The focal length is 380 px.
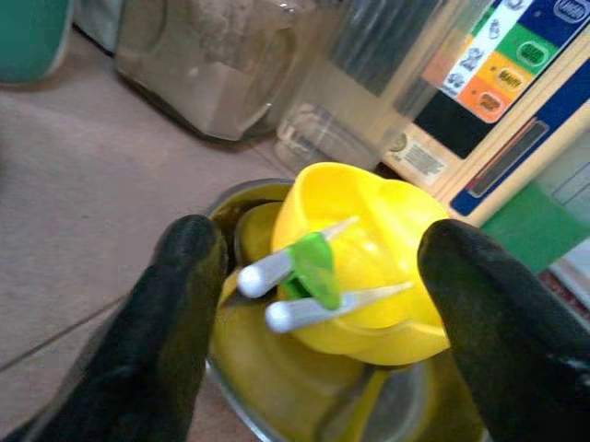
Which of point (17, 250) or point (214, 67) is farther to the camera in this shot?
point (214, 67)

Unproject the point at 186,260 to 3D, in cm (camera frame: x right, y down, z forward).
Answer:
(-2.2, 0.8, 7.5)

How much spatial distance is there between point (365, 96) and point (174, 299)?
0.810ft

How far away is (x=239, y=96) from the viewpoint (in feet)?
0.753

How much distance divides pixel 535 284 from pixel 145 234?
0.533ft

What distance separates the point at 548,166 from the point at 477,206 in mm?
56

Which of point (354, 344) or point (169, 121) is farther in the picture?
point (169, 121)

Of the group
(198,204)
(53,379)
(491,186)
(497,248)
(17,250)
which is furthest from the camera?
(491,186)

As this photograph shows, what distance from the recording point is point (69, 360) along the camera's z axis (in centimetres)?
12.8

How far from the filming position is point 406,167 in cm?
31.3

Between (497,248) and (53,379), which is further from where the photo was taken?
(53,379)

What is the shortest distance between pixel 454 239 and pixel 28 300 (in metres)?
0.147

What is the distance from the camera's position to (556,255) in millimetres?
275

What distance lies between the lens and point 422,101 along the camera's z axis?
28.2cm

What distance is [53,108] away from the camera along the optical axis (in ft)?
0.689

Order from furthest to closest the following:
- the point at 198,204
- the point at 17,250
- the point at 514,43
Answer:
the point at 514,43 → the point at 198,204 → the point at 17,250

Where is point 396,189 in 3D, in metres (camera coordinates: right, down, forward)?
(0.060, -0.018, 0.221)

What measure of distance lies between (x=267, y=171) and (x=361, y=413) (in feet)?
0.558

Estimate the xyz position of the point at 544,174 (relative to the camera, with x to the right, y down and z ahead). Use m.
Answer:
(0.178, -0.032, 0.262)

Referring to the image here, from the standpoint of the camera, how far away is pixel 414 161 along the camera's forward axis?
307 mm

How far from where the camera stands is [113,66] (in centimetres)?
26.5

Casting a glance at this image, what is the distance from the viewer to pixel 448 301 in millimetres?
85

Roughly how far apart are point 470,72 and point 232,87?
0.555ft
